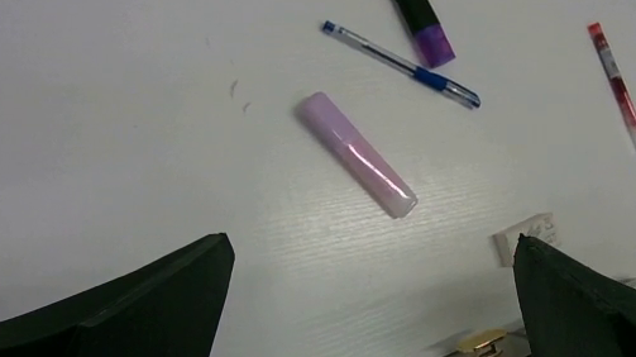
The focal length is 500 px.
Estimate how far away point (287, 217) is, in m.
0.373
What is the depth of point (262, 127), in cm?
37.5
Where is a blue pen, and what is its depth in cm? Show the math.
Position in the image: (454, 90)
Edges: (324, 22), (480, 104)
Size in the image = sqrt((480 - 324)**2 + (104 - 22)**2) = 176 px
Physical size ~ 15.0 cm
Distance = focal length * physical size / size in the image = 500 * 15.0 / 176 = 42.6 cm
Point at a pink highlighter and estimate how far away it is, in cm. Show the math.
Position in the image: (319, 114)
Edges: (305, 98), (408, 212)
Size in the image = sqrt((408 - 305)**2 + (212 - 98)**2) = 154 px
Physical size ~ 11.9 cm
Distance = focal length * physical size / size in the image = 500 * 11.9 / 154 = 38.6 cm
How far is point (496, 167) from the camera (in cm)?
44.3
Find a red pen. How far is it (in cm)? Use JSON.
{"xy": [617, 84], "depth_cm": 50.4}
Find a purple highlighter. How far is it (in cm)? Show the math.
Position in the image: (420, 19)
Edges: (402, 14), (429, 1)
Size in the image = sqrt((429 - 402)**2 + (14 - 1)**2) = 30 px
Physical size ~ 2.6 cm
Distance = focal length * physical size / size in the image = 500 * 2.6 / 30 = 43.3 cm
